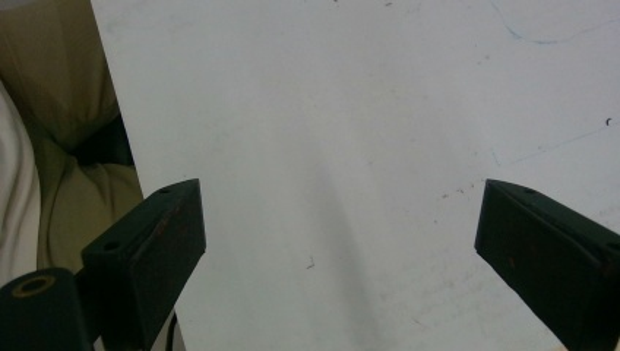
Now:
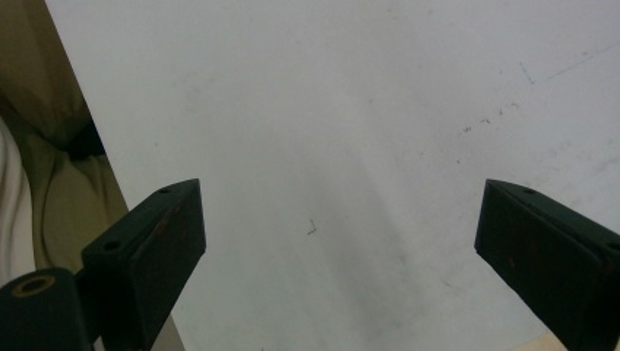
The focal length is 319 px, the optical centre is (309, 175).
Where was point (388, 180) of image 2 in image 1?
[377, 230]
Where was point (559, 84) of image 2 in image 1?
[519, 168]
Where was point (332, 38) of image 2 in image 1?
[344, 107]
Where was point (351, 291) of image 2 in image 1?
[338, 321]
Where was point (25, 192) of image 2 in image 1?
[35, 193]
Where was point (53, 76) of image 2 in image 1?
[75, 87]
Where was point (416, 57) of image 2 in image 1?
[410, 132]
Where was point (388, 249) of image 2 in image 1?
[372, 288]
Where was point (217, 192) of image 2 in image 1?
[232, 223]
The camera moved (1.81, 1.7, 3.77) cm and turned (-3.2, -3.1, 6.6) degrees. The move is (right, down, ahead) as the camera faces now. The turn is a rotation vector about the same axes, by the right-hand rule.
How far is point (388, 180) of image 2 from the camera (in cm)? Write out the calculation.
Same point in image 1: (377, 230)
Lens distortion: small
Without the rotation = (377, 230) rotated by (3.2, 3.1, -6.6) degrees = (400, 203)
Disparity in y = 203 - 180 = 23 px
Pixels from centre = 203 - 175 = 28 px
Depth = (focal length · move down - pixels from centre · move ahead) / disparity = (319 · 1.7 - 28 · 3.77) / 23 = (542.3 - 105.56) / 23 = 436.74 / 23 = 19.0 cm
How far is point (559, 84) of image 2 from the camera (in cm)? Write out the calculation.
Same point in image 1: (519, 168)
Lens distortion: small
Without the rotation = (519, 168) rotated by (3.2, 3.1, -6.6) degrees = (542, 123)
Disparity in y = 123 - 84 = 39 px
Pixels from centre = 123 - 175 = -52 px
Depth = (focal length · move down - pixels from centre · move ahead) / disparity = (319 · 1.7 - (-52) · 3.77) / 39 = (542.3 - (-196.04)) / 39 = 738.34 / 39 = 18.9 cm
